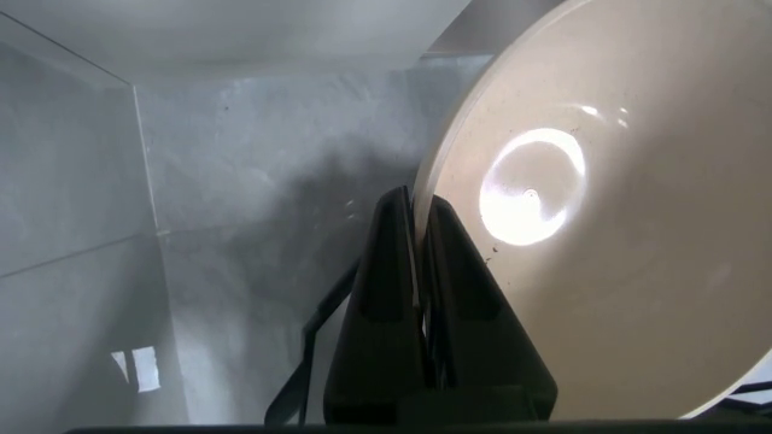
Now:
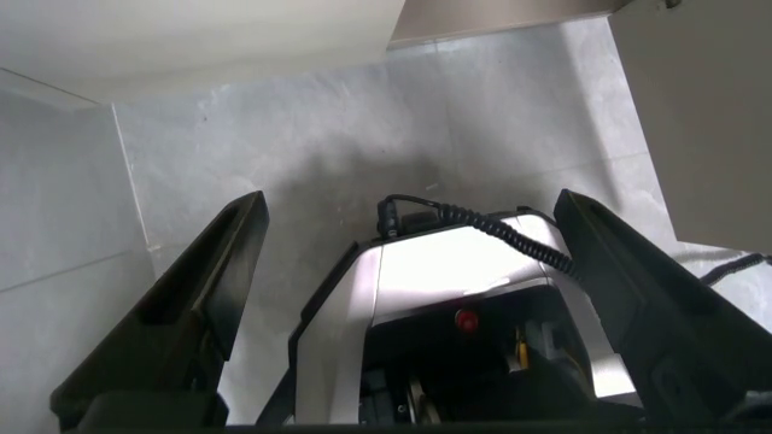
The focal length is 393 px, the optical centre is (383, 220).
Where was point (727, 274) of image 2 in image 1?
hidden
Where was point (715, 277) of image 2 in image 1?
hidden
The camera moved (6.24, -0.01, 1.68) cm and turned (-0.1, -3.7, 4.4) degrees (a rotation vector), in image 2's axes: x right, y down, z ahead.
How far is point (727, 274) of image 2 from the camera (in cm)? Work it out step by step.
In image 1: hidden, so can't triangulate
Depth by eye ≈ 71.5 cm
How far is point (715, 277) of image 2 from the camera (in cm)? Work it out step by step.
In image 1: hidden, so can't triangulate
Depth by eye ≈ 70.9 cm
